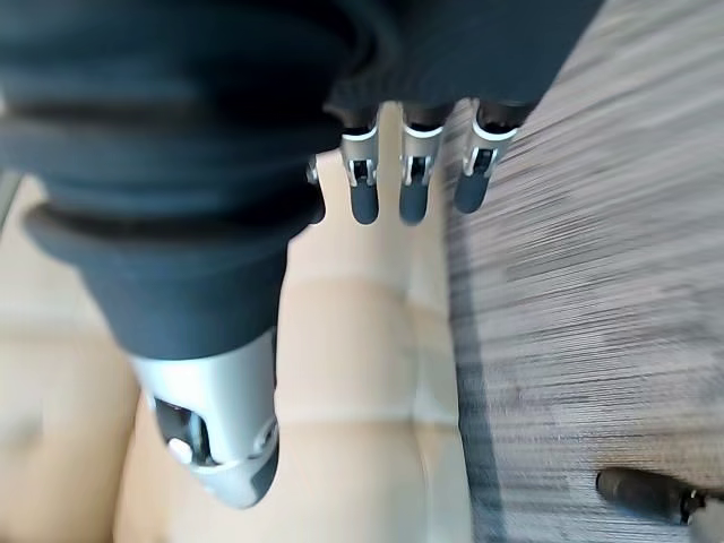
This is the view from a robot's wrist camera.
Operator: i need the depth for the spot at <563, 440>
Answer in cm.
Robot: 57.9 cm
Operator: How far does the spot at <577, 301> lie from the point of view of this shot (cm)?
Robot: 61.6 cm
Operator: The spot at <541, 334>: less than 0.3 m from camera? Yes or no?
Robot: No
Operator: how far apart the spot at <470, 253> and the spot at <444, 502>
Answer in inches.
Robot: 18.3 in
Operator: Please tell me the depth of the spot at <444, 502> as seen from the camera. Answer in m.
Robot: 0.532 m
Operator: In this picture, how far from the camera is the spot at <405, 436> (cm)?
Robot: 50.8 cm
